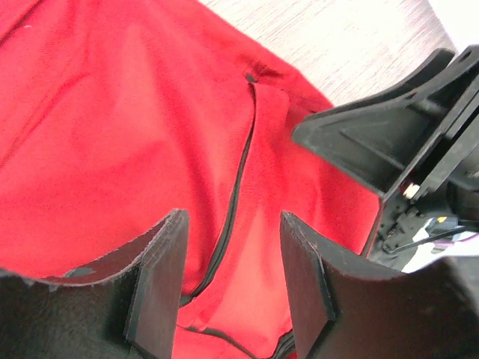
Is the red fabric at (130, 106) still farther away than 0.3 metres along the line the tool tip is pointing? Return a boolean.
false
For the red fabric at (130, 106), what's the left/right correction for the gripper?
8.0 centimetres left
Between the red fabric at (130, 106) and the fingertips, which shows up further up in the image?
the red fabric at (130, 106)
